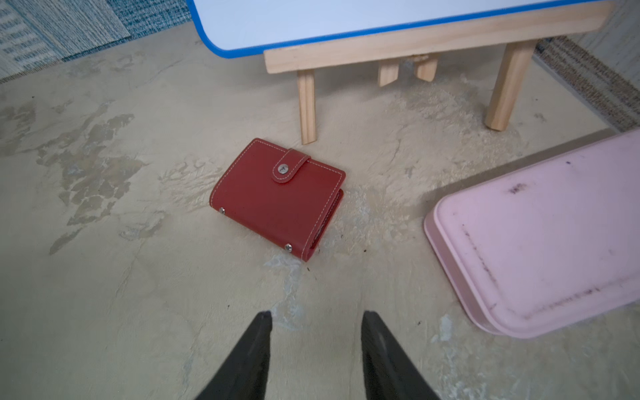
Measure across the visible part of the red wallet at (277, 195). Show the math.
Physical size ≈ 8.0 cm
Opposite edges: (256, 232), (302, 152)
Size in the image = √((302 − 256)² + (232 − 152)²) = 92 px
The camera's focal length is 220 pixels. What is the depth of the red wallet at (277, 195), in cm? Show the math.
Depth = focal length × physical size / size in the image = 220 × 8.0 / 92 = 19.1 cm
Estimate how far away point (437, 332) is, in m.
0.156
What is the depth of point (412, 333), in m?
0.158
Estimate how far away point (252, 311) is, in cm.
17.8
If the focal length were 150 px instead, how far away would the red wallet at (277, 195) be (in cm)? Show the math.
Depth = focal length × physical size / size in the image = 150 × 8.0 / 92 = 13.0 cm
